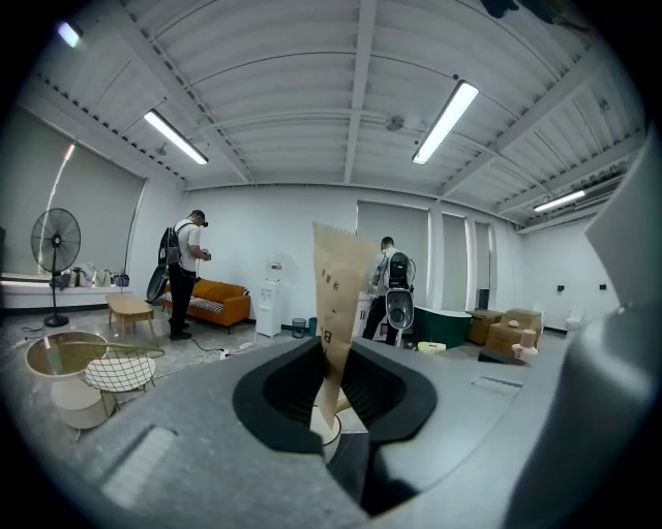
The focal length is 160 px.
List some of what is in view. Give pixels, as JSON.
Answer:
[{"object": "paper-wrapped toothbrush", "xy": [337, 306]}, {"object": "white cup", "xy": [326, 426]}]

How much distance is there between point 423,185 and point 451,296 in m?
2.369

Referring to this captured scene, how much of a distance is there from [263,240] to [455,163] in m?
3.679

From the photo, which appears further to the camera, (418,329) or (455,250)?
(455,250)

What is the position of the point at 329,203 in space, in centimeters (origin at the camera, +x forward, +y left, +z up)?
(293.4, 1.4, 116.3)

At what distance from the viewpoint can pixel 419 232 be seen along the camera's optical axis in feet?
9.760

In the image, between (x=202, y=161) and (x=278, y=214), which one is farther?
(x=278, y=214)

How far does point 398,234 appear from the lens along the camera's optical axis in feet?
9.764

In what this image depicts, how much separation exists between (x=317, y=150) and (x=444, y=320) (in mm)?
3368

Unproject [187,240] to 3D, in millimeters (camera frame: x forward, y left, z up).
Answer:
(1515, 1740, 274)

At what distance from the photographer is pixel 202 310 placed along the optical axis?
202.5 cm

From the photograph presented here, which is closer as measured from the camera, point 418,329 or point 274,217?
point 418,329

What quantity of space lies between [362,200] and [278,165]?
176.4 centimetres

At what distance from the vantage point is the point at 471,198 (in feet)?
8.818

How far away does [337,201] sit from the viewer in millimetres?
2937

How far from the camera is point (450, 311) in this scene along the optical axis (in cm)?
251.7

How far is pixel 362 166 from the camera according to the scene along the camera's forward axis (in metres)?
2.498

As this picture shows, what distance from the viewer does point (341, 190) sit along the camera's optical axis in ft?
9.703
